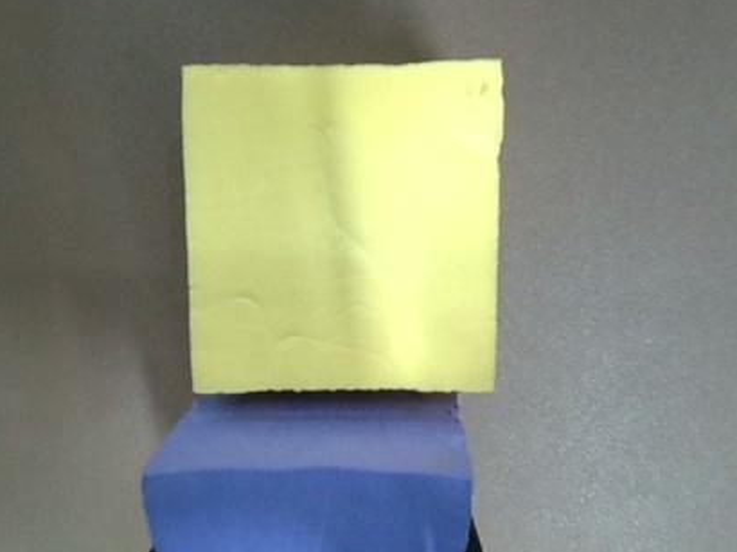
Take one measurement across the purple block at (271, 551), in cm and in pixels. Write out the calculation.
True size: about 5.5 cm
Edge pixels: (157, 551), (462, 551)
Size in pixels = 462 - 157 = 305 px
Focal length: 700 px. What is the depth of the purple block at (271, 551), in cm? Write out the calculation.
Distance = focal length * true size / size in pixels = 700 * 5.5 / 305 = 12.6 cm
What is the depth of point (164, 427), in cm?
20.4
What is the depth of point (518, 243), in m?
0.19
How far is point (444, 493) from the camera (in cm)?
12.3
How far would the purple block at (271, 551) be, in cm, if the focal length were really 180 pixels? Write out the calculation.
Distance = focal length * true size / size in pixels = 180 * 5.5 / 305 = 3.2 cm
